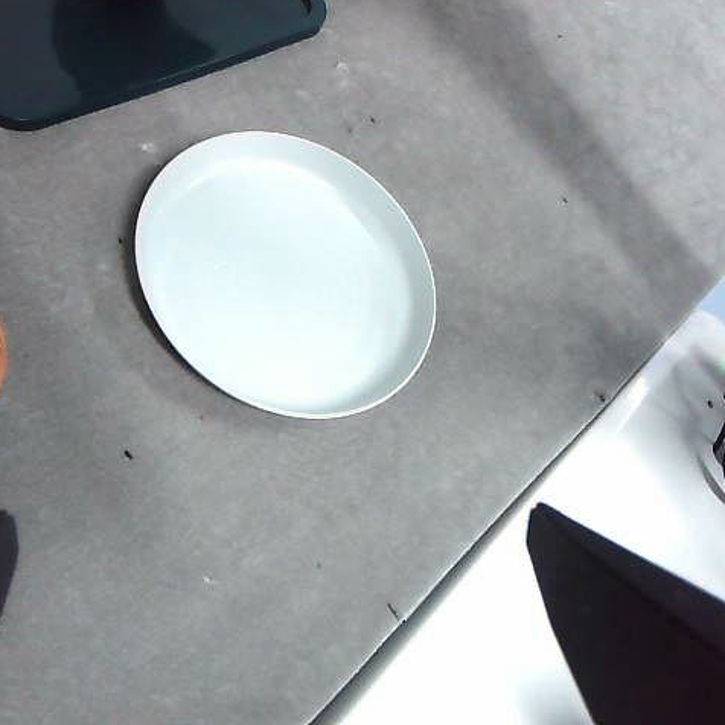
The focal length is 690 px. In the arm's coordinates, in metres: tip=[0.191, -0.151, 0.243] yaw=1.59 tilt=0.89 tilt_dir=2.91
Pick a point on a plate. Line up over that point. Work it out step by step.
Plate: at (279, 268)
Where the gripper would land: (131, 653)
Offset right in the image ≈ 0.065 m
Offset up in the image ≈ 0.214 m
Image right, in the arm's axes = (cos(yaw), sin(yaw)) = (cos(1.59), sin(1.59)) = (-0.019, 1.000)
Image up, in the arm's axes = (-sin(yaw), cos(yaw)) = (-1.000, -0.019)
Move = offset right × image right + offset up × image up = 0.065 × (-0.019, 1.000) + 0.214 × (-1.000, -0.019) = (-0.215, 0.061) m
Target = tip + move = (0.191, -0.151) + (-0.215, 0.061) = (-0.024, -0.090) m
Length of the move = √((-0.215)² + 0.061²) = 0.223 m
Lined up already (within 0.02 m)? 0.223 ≥ 0.02, so no
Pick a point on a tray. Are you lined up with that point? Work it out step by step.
Tray: at (83, 57)
Where the gripper would land: (131, 653)
Offset right in the image ≈ -0.065 m
Offset up in the image ≈ 0.328 m
Image right, in the arm's axes = (cos(yaw), sin(yaw)) = (cos(1.59), sin(1.59)) = (-0.019, 1.000)
Image up, in the arm's axes = (-sin(yaw), cos(yaw)) = (-1.000, -0.019)
Move = offset right × image right + offset up × image up = -0.065 × (-0.019, 1.000) + 0.328 × (-1.000, -0.019) = (-0.327, -0.071) m
Target = tip + move = (0.191, -0.151) + (-0.327, -0.071) = (-0.136, -0.222) m
Length of the move = √((-0.327)² + (-0.071)²) = 0.335 m
Lined up (within 0.02 m)? 0.335 ≥ 0.02, so no
